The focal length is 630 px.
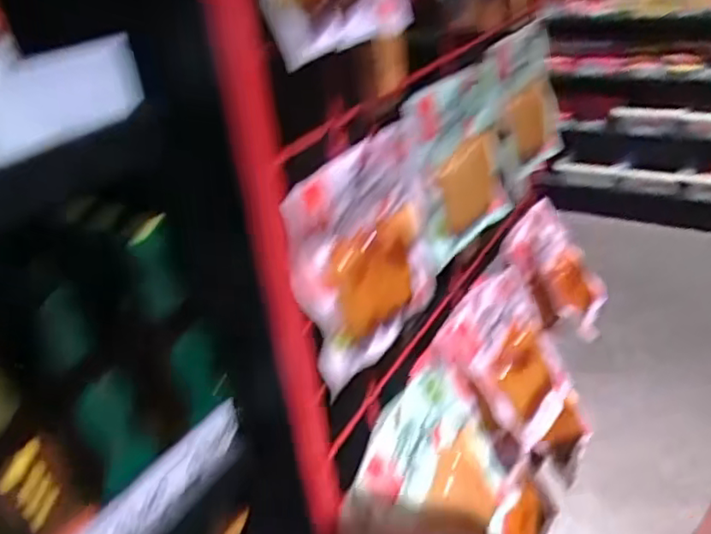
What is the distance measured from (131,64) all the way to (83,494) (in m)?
0.273

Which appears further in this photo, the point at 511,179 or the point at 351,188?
the point at 511,179

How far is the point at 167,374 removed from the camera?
459 mm

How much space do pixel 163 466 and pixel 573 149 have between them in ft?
8.007

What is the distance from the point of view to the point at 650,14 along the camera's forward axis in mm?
2252

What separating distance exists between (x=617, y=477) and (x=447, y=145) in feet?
4.465

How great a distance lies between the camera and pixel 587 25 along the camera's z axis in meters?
2.217

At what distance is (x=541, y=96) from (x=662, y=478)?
130.4 centimetres

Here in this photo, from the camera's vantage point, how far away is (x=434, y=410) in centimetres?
51.6

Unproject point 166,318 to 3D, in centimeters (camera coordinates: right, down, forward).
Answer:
(-13.3, 3.6, 44.5)

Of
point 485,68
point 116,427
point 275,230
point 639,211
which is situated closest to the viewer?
point 275,230

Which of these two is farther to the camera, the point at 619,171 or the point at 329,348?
the point at 619,171

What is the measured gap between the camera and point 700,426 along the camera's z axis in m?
1.715

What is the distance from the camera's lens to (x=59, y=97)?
33.4cm

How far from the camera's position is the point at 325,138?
370mm

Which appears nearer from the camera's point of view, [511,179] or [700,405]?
[511,179]

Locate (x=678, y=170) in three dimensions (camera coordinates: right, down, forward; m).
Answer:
(1.347, -0.402, 2.629)

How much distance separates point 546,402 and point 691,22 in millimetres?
2227

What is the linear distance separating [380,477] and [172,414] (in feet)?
0.519

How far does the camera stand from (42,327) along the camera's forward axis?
38.2 centimetres

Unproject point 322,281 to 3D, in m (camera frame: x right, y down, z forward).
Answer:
(-0.020, 0.009, 0.385)

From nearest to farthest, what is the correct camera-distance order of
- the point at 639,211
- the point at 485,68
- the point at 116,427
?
the point at 116,427, the point at 485,68, the point at 639,211

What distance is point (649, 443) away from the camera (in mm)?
1665
